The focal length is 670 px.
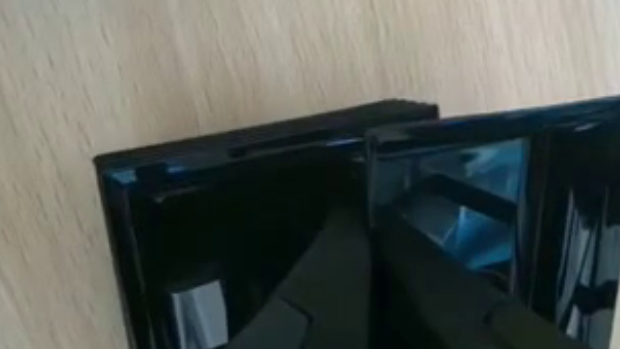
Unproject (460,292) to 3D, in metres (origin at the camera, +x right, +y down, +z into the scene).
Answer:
(0.017, 0.013, 0.078)

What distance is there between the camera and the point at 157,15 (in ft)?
0.580

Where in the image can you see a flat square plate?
(255, 230)

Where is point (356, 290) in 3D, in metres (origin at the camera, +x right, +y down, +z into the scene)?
(0.005, 0.013, 0.079)

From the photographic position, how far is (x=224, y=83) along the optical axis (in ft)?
0.617

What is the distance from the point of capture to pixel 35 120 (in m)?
0.169

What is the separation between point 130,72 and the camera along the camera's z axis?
177mm

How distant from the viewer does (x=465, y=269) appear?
83 mm

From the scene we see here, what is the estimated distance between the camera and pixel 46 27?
6.53 inches

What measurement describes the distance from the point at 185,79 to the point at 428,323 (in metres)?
0.128

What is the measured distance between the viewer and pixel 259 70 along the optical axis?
0.192 metres

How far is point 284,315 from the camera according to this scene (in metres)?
0.072
